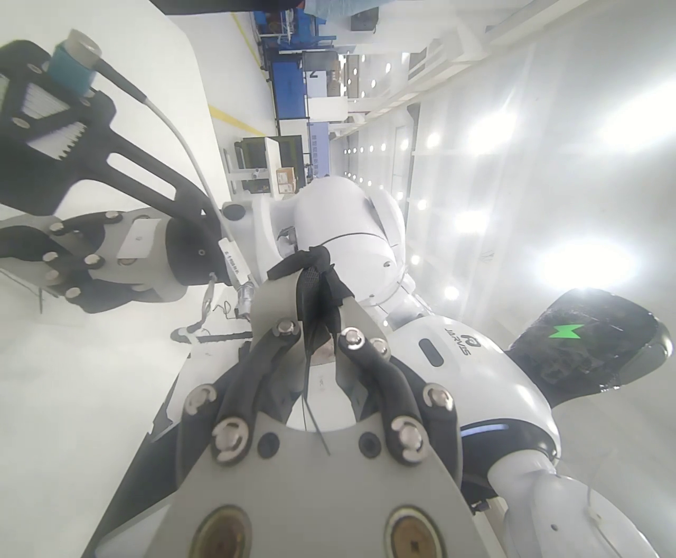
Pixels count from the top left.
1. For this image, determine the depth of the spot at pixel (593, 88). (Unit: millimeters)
2942 mm.
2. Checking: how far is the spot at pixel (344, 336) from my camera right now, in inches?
3.4 in.
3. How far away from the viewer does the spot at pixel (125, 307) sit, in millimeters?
329 mm.
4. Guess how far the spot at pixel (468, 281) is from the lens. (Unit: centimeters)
495.5 cm.
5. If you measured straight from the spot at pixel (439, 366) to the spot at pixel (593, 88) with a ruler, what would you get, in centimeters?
474.8 cm.
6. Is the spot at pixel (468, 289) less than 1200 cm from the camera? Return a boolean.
True
